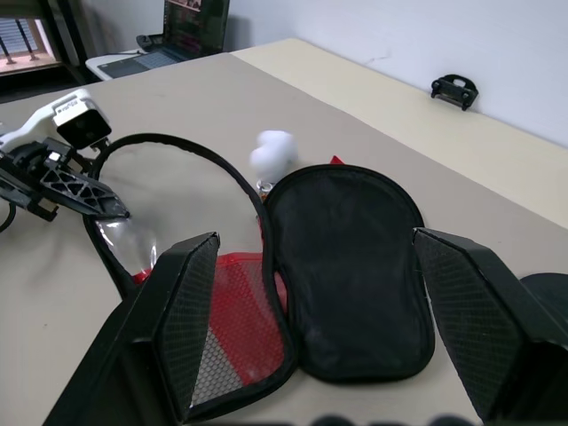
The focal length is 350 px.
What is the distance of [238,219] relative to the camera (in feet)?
1.258

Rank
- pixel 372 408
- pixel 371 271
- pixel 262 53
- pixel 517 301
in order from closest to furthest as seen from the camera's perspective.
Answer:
pixel 517 301 → pixel 372 408 → pixel 371 271 → pixel 262 53

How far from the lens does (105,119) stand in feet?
1.071

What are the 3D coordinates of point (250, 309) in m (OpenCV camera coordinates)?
(-0.023, 0.079, 0.292)

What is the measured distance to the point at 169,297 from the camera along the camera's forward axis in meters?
0.068

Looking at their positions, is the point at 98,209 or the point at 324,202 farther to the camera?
the point at 324,202

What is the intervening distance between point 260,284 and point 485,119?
0.529 metres

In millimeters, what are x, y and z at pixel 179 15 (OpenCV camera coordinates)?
(-320, -647, 1120)

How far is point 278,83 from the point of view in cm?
67.3

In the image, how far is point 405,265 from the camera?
0.343 m

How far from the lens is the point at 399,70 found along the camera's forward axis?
724 millimetres

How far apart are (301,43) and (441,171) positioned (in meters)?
0.559

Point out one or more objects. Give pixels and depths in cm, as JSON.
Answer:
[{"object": "case", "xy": [346, 257], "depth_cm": 34.7}]

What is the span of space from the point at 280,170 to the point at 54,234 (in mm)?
256

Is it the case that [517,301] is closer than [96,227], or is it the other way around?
[517,301]

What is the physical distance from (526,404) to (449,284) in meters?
0.028

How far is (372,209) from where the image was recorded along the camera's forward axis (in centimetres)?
39.8

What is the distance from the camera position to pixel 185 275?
2.95 inches
